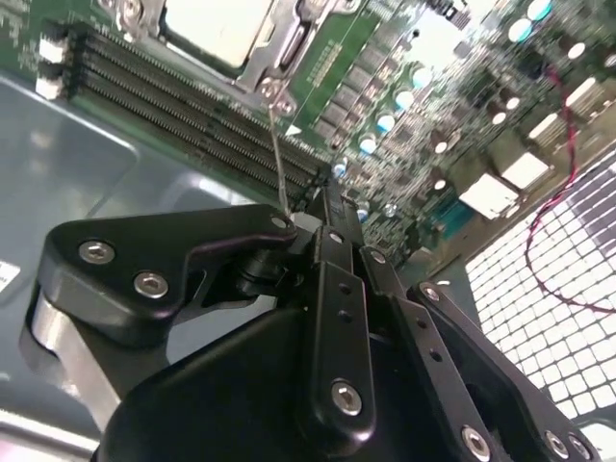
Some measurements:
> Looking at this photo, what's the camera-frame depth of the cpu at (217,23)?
0.168 metres
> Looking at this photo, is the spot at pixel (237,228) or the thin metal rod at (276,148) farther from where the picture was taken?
The thin metal rod at (276,148)
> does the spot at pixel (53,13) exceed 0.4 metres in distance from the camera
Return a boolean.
False
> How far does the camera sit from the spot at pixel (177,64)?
0.188 metres
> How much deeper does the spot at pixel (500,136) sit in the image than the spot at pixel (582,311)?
0.058 metres
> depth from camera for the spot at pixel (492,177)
0.177 metres
